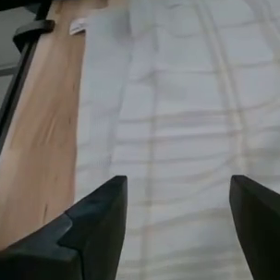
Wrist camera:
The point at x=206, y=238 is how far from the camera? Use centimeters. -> 19.0 cm.
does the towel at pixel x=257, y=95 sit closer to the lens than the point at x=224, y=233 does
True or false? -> False.
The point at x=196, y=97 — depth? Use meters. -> 0.277 m.
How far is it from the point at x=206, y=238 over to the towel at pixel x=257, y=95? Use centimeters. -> 14.0 cm.
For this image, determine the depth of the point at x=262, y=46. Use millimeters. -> 307 mm.
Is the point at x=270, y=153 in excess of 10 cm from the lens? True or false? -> True.
